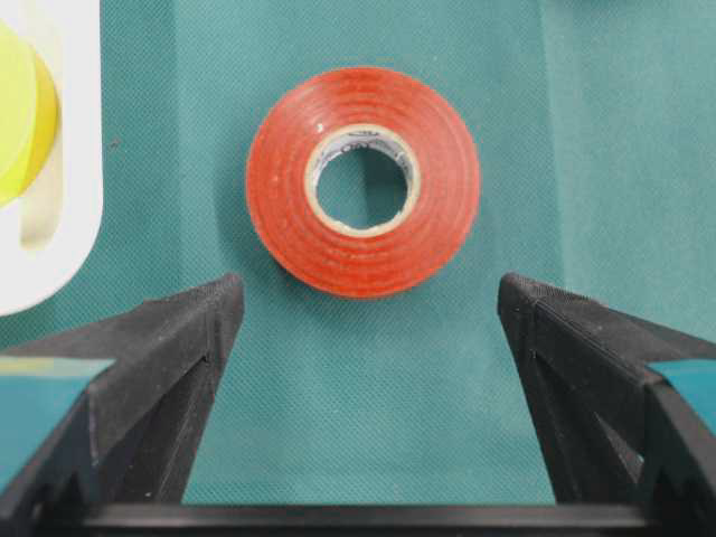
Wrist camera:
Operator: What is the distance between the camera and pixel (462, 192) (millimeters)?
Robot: approximately 223mm
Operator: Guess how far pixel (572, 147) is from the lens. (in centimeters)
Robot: approximately 24.4cm
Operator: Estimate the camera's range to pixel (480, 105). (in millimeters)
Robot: approximately 246mm
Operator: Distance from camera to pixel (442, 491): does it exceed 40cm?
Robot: no
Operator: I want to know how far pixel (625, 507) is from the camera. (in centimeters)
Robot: approximately 8.9cm
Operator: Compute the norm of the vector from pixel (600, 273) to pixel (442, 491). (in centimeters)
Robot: approximately 8.9cm
